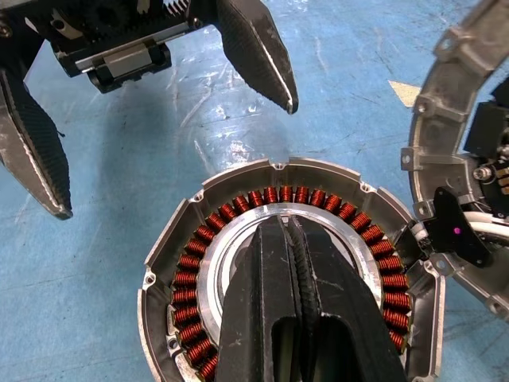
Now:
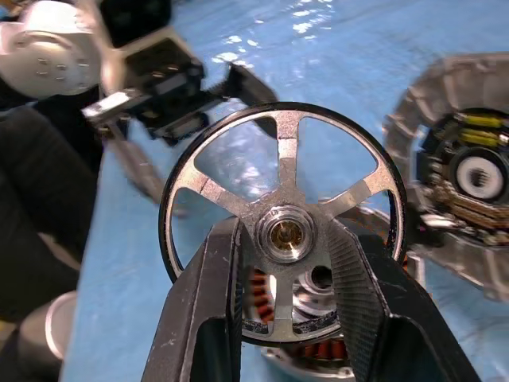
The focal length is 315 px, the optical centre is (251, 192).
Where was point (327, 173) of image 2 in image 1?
[314, 130]
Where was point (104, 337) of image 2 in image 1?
out of view
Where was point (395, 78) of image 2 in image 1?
[418, 28]
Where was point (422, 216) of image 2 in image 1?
[466, 213]
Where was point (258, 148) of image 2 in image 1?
[230, 84]
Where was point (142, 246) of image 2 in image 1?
hidden
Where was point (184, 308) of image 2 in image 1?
on the gripper
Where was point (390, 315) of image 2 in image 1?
on the gripper
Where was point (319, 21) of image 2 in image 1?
out of view
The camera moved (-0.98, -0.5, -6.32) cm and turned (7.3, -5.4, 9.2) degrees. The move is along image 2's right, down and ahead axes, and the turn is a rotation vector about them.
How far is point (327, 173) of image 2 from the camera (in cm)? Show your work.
Same point in image 1: (314, 130)
Lens distortion: small
Without the rotation = (314, 130) rotated by (-7.3, 5.4, -9.2) degrees = (336, 158)
Parallax in y = 158 - 173 = -15 px
Pixels from centre = 158 - 192 = -34 px
Depth = (focal length * move down - pixels from centre * move ahead) / parallax = (315 * (-0.5) - (-34) * (-6.32)) / (-15) = (-157.5 - 214.88) / (-15) = -372.38 / (-15) = 24.8 cm
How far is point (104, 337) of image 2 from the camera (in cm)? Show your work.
Same point in image 1: out of view, so can't triangulate
Depth ~ 20.5 cm
